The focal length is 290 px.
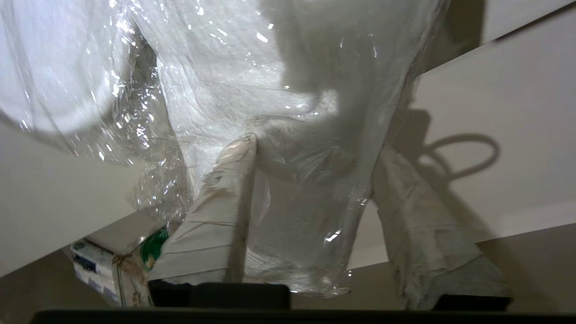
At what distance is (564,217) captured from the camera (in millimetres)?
296

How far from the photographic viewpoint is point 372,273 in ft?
1.30

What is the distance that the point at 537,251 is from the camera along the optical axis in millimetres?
296

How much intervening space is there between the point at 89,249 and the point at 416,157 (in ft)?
2.06

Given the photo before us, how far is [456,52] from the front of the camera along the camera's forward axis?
10.02 inches

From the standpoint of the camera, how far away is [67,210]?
0.707ft

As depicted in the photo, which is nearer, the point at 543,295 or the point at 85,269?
the point at 543,295

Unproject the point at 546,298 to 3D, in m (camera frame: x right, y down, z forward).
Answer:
(0.241, 0.127, 0.268)

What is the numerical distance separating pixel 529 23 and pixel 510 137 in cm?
10.0

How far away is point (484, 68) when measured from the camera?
0.836ft

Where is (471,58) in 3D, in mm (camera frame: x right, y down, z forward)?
(162, -92, 254)

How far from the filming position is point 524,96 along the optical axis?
256 millimetres

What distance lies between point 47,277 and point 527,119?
2.895 ft

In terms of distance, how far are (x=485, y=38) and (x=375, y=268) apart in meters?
0.30

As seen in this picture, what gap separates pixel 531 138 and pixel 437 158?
0.269 ft

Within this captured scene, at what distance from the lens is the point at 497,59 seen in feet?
0.82

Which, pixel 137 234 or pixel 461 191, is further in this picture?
pixel 137 234

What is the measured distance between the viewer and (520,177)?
289 mm

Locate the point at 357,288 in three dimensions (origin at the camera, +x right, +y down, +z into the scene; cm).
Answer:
(9.5, 17.4, 40.0)

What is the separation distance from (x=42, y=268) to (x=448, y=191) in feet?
2.64
